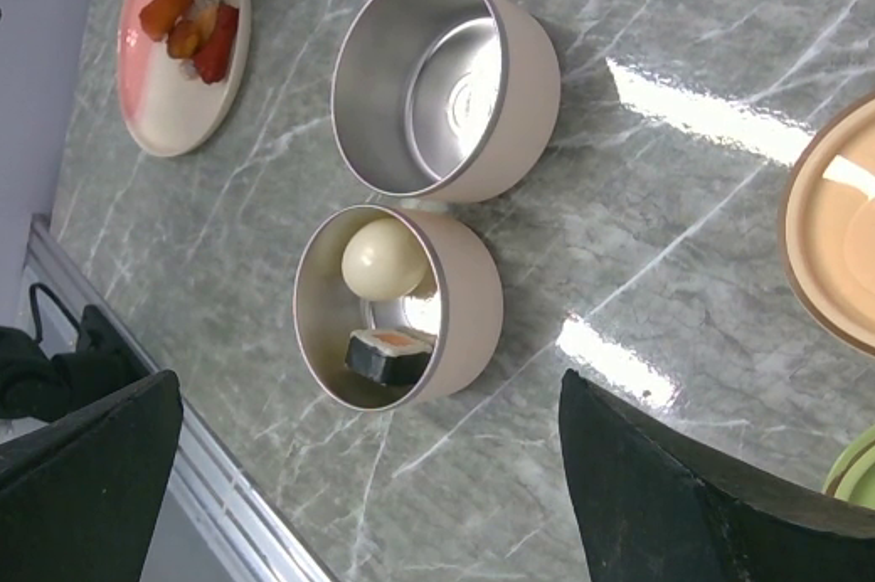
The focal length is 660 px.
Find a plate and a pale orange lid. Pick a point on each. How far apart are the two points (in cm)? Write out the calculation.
Plate: pixel (172, 111), depth ≈ 60.2 cm
Pale orange lid: pixel (850, 201), depth ≈ 26.1 cm
Difference across the image ≈ 40.5 cm
Depth difference = 60.2 − 26.1 = 34.1 cm
Straight-line distance = √(difference across the image² + depth difference²) = √(40.5² + 34.1²) = 52.9 cm
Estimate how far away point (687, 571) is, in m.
0.08
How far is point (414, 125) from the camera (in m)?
0.41
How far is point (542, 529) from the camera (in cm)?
37.0
